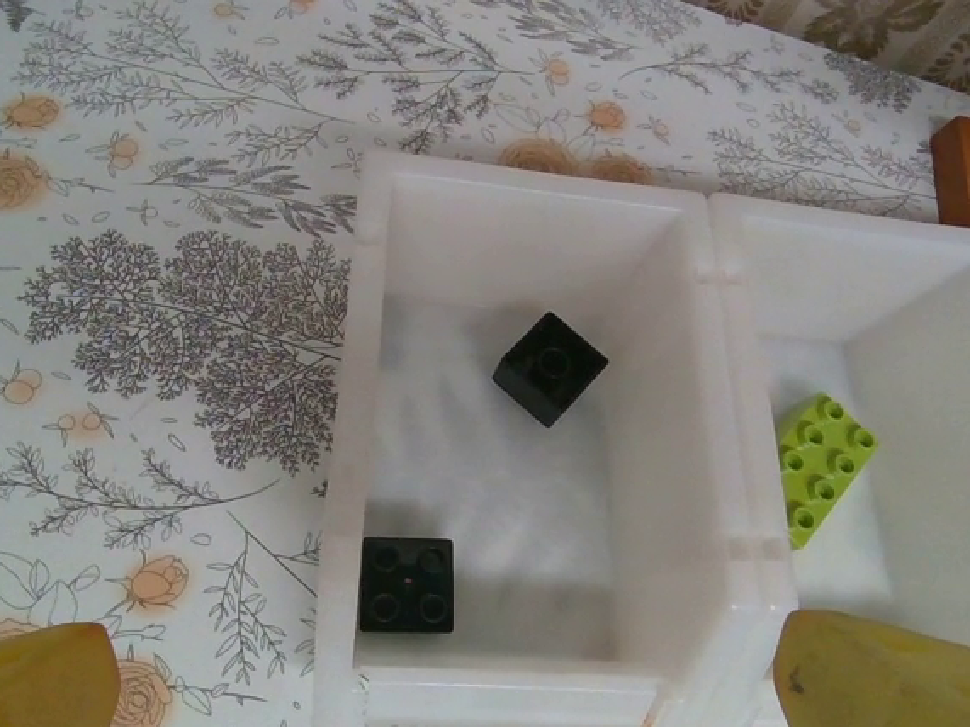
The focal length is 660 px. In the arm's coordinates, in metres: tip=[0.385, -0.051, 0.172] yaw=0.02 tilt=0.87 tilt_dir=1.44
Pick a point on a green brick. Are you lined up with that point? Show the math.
Green brick: at (823, 467)
Where the gripper would land if lowered straight down: (380, 672)
Gap right in the picture ≈ 0.177 m
Gap up in the picture ≈ 0.074 m
Picture right, in the arm's axes = (cos(yaw), sin(yaw)) = (cos(0.02), sin(0.02)) = (1.000, 0.020)
Picture up, in the arm's axes = (-sin(yaw), cos(yaw)) = (-0.020, 1.000)
Move = gap right × picture right + gap up × picture up = 0.177 × (1.000, 0.020) + 0.074 × (-0.020, 1.000) = (0.176, 0.078) m
New position = tip + move = (0.385, -0.051) + (0.176, 0.078) = (0.561, 0.027) m
Length of the move = √(0.176² + 0.078²) = 0.193 m
Lined up (within 0.02 m)? 0.193 ≥ 0.02, so no
